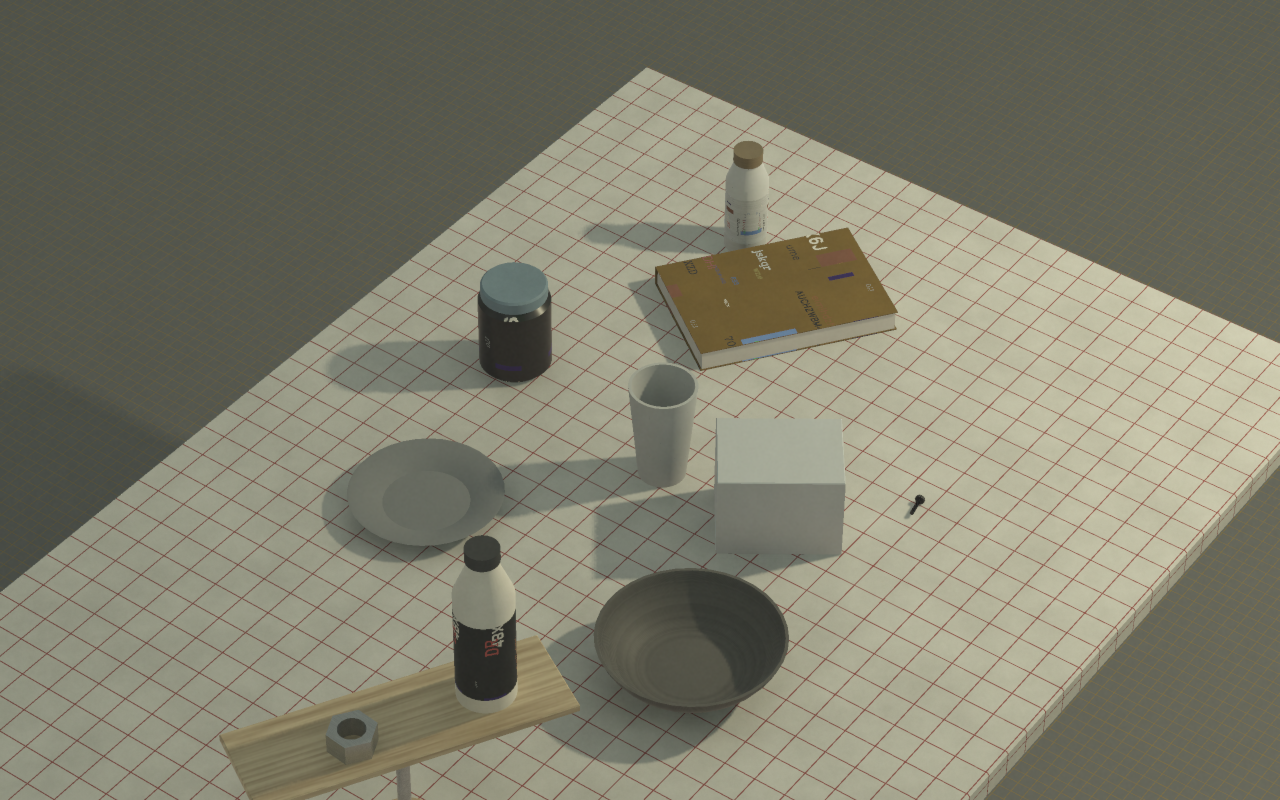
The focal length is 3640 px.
Which of the book located at column 775, row 298 or the nut located at column 355, row 746 is the shorter distance from the camera?
nut
Which of the spot at pixel column 1276, row 729 or the spot at pixel column 961, row 195 is the shorter distance from the camera?
spot at pixel column 1276, row 729
Which of the spot at pixel column 750, row 333 or the spot at pixel column 462, row 207 is the shorter distance from the camera?
spot at pixel column 750, row 333
